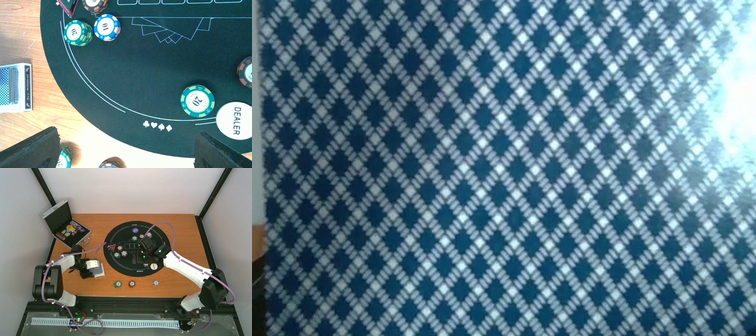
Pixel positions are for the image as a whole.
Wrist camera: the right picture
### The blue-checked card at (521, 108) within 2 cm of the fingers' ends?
no

